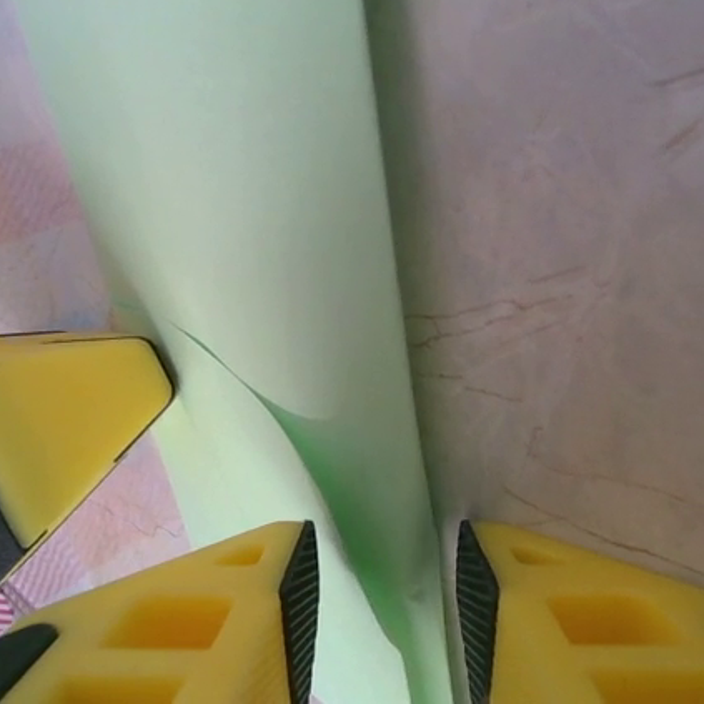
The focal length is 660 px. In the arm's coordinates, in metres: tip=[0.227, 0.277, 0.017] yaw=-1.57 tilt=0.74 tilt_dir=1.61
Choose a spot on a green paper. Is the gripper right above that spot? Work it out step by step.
Green paper: at (197, 37)
Where the gripper would land: (417, 526)
Error right in the image ≈ -0.040 m
Error up in the image ≈ 0.065 m
Image right, in the arm's axes = (cos(yaw), sin(yaw)) = (cos(-1.57), sin(-1.57)) = (0.001, -1.000)
Image up, in the arm's axes = (-sin(yaw), cos(yaw)) = (1.000, 0.001)
Move = error right × image right + error up × image up = -0.040 × (0.001, -1.000) + 0.065 × (1.000, 0.001) = (0.065, 0.040) m
Goal = tip + move = (0.227, 0.277) + (0.065, 0.040) = (0.292, 0.317) m
Distance to move = √(0.065² + 0.040²) = 0.076 m
Lined up (within 0.02 m)? 0.076 ≥ 0.02, so no
